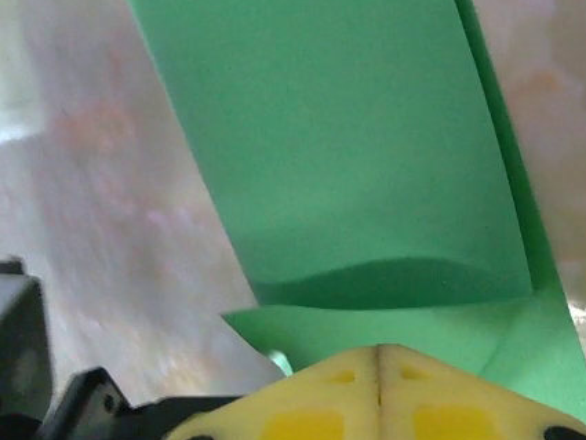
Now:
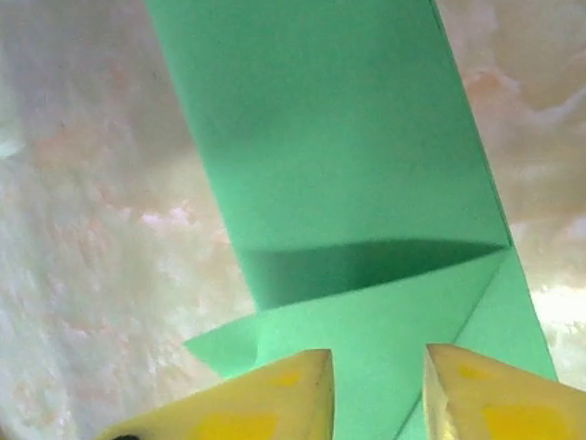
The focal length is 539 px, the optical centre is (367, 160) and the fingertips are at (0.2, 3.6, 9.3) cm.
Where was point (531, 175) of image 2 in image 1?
out of view
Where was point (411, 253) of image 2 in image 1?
[436, 283]
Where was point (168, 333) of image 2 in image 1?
[178, 335]
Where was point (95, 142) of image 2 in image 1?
[98, 133]
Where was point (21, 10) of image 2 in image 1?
out of view
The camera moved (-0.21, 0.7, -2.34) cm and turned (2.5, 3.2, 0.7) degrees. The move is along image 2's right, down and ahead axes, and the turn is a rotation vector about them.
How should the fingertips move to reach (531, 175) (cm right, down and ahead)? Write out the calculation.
Same point in image 1: out of view, so can't triangulate
Estimated depth ≈ 11.1 cm
Right of the camera = (x - centre x) × depth / focal length = (531 - 367) × 11.1 / 539 = 3.4 cm
Down from the camera = (y - centre y) × depth / focal length = (175 - 160) × 11.1 / 539 = 0.3 cm
From the fingertips = (right, down, depth) - fingertips = (3.4, 0.3, 11.1) - (0.2, 3.6, 9.3) = (3.2, -3.3, 1.8) cm
Is that point where the fingertips would close? no
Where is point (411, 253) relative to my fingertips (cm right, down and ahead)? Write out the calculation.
Same point in image 1: (436, 283)
Lens distortion: small
Corrected for the turn = (436, 283) rotated by (-2.5, -3.2, -0.7) degrees = (408, 307)
Shift in y = 307 - 253 = 54 px
Pixels from centre = 307 - 160 = 147 px
Depth = (focal length × move down - pixels from centre × move ahead) / shift = (539 × 0.7 - 147 × (-2.34)) / 54 = (377.3 - (-343.98)) / 54 = 721.28 / 54 = 13.4 cm
Right of the camera = (x - centre x) × depth / focal length = (411 - 367) × 13.4 / 539 = 1.1 cm
Down from the camera = (y - centre y) × depth / focal length = (253 - 160) × 13.4 / 539 = 2.3 cm
From the fingertips = (right, down, depth) - fingertips = (1.1, 2.3, 13.4) - (0.2, 3.6, 9.3) = (0.9, -1.3, 4.1) cm
Is that point where the fingertips would close? no
